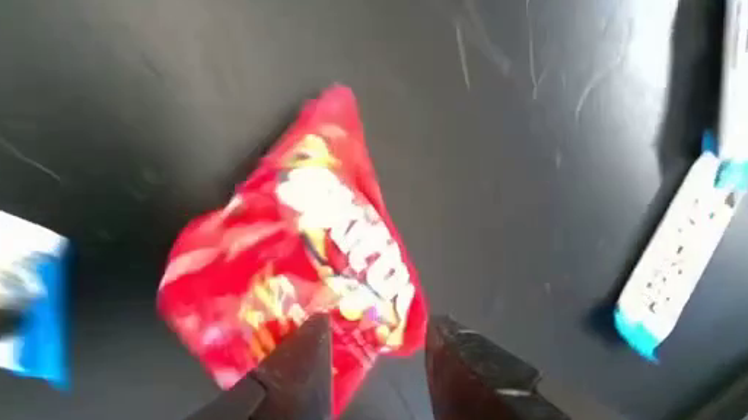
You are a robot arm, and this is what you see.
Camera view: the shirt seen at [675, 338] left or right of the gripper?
Shirt not found.
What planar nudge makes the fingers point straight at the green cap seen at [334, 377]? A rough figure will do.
Not in the image.
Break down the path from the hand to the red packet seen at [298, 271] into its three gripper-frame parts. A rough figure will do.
Left: 0.02 m / up: 0.01 m / forward: 0.01 m.
